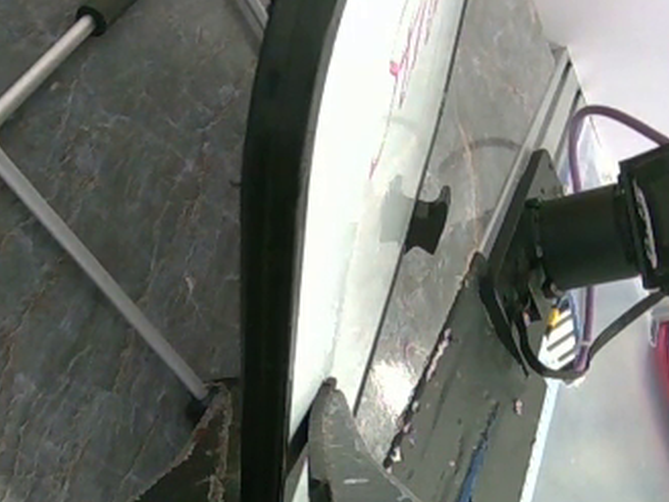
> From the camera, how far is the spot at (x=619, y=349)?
0.724m
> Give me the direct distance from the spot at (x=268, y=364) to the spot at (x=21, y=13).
0.172m
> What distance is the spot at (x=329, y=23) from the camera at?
0.087m
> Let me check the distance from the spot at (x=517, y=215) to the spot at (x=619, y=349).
0.262m
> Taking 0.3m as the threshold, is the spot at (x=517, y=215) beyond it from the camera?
yes
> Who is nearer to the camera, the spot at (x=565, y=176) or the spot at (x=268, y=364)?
the spot at (x=268, y=364)
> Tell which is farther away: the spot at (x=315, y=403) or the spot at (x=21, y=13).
the spot at (x=21, y=13)
